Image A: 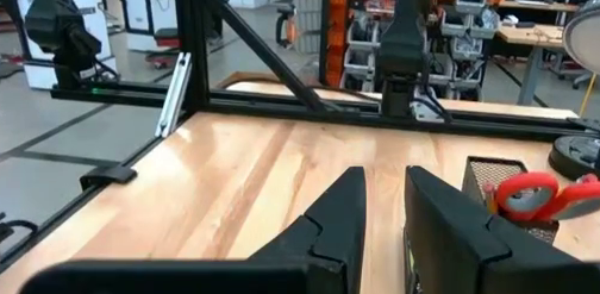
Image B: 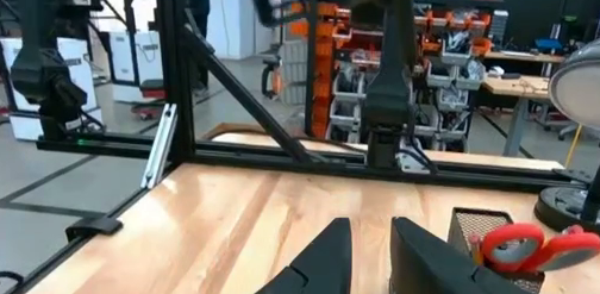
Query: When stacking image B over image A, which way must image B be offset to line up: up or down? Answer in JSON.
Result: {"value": "up"}
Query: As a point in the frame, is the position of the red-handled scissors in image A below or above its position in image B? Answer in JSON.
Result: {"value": "above"}
